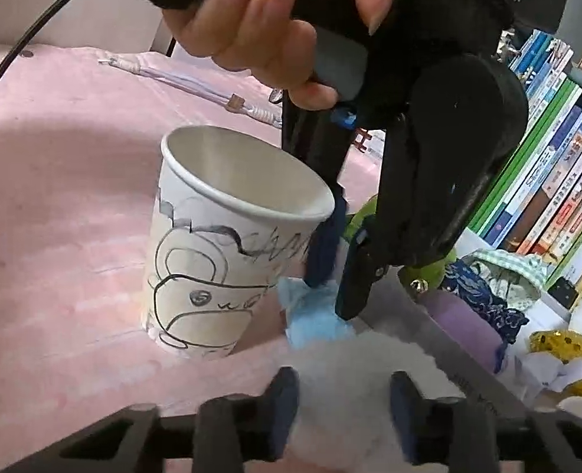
- Need the closer of the surface at (44, 395) and the surface at (123, 155) to the camera.
- the surface at (44, 395)
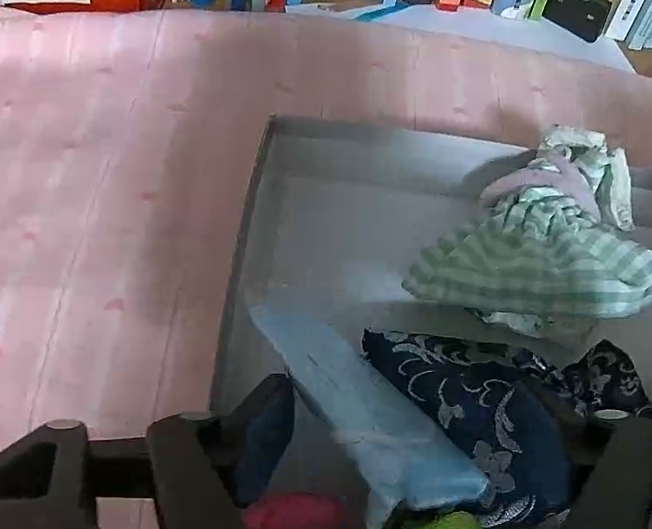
- Need the closer of the surface at (108, 120) and the surface at (622, 79) to the camera.
- the surface at (108, 120)
